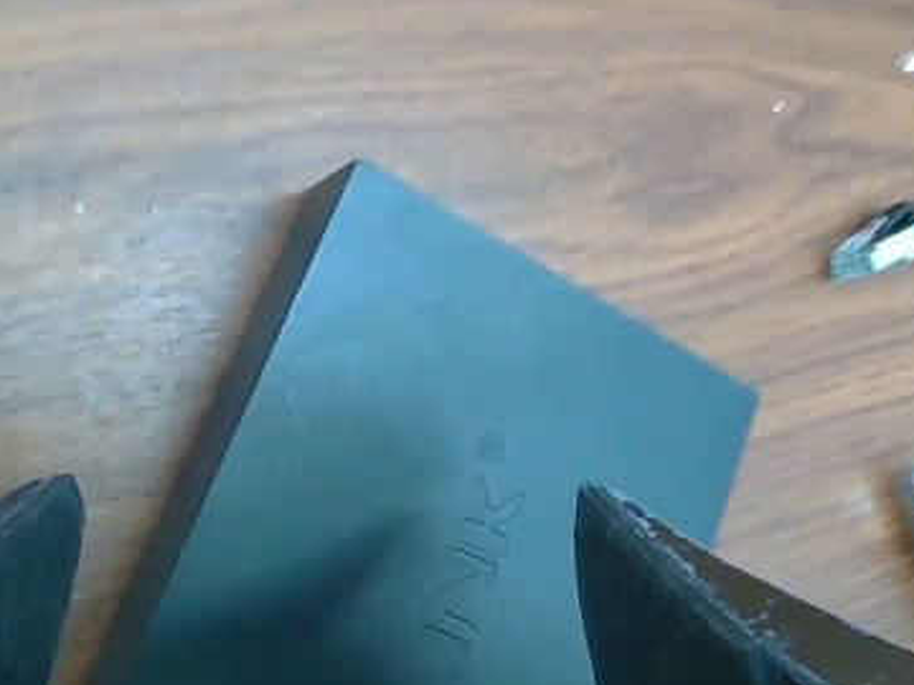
Q: which way to nudge the arm for the switch seen at (415, 589), left or right
Format: JSON
A: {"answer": "right"}
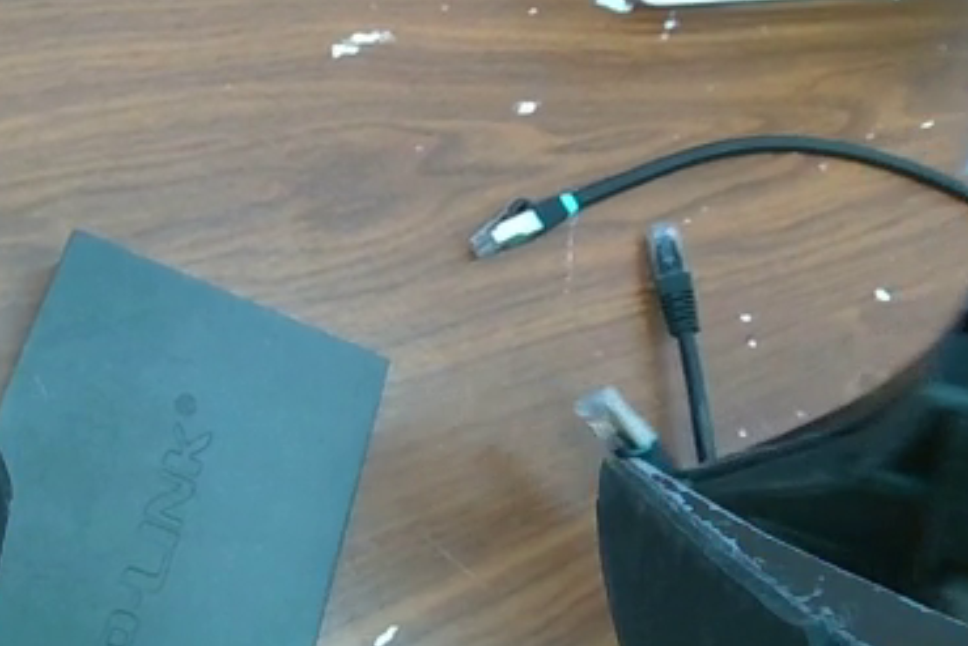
Q: which way to nudge the arm for the switch seen at (155, 592), left or right
Format: JSON
A: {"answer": "left"}
